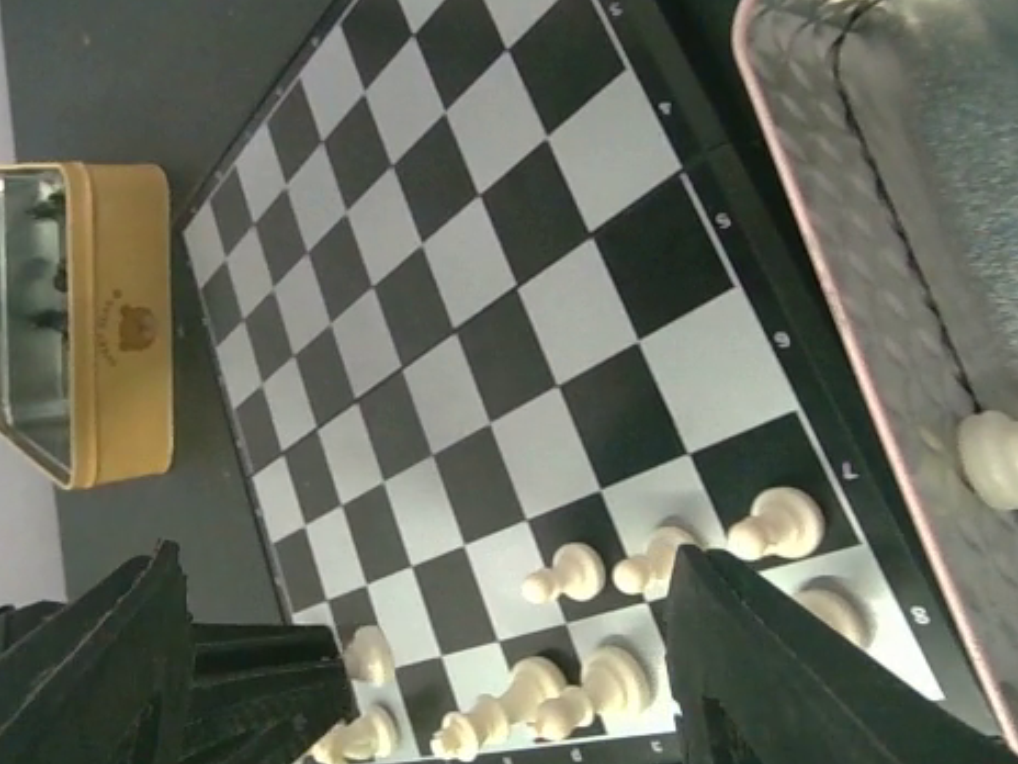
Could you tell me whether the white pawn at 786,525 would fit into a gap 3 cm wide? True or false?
true
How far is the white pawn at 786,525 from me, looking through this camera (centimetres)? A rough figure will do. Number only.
19
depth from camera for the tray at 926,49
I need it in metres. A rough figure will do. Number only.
0.18
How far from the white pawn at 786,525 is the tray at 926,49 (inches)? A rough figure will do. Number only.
4
